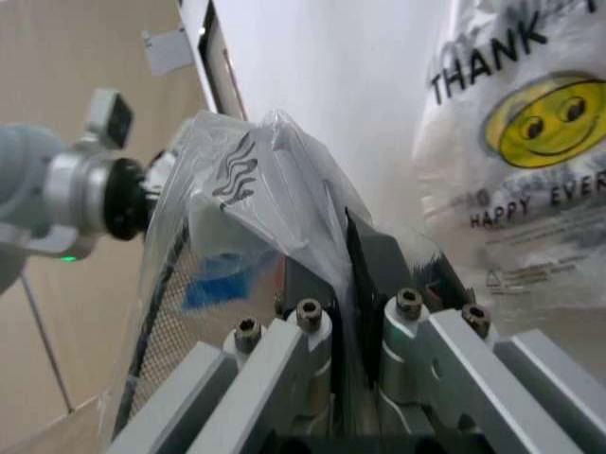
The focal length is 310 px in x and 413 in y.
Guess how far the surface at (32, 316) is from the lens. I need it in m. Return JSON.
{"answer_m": 1.930}

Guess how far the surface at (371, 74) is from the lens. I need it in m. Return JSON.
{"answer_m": 0.555}

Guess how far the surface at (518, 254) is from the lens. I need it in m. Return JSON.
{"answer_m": 0.373}

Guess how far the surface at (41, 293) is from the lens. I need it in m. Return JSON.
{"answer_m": 1.968}

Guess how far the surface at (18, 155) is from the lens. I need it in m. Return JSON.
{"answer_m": 0.314}

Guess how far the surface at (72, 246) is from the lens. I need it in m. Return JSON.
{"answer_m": 0.329}

